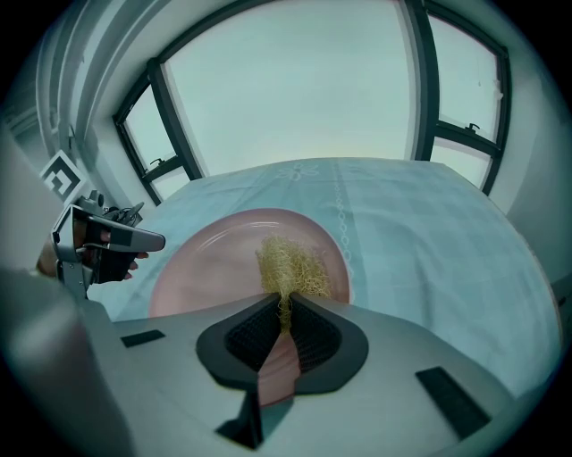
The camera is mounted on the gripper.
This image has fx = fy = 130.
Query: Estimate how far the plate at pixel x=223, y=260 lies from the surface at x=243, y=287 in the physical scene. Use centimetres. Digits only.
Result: 6.2
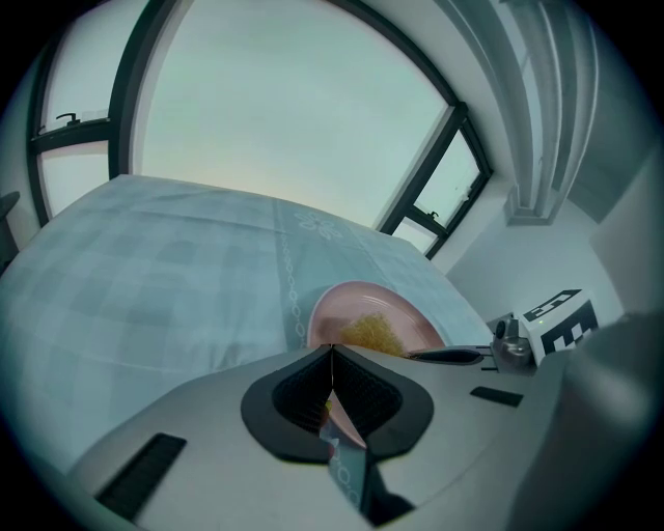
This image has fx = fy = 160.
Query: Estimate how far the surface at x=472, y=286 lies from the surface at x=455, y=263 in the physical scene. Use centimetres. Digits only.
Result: 28.3
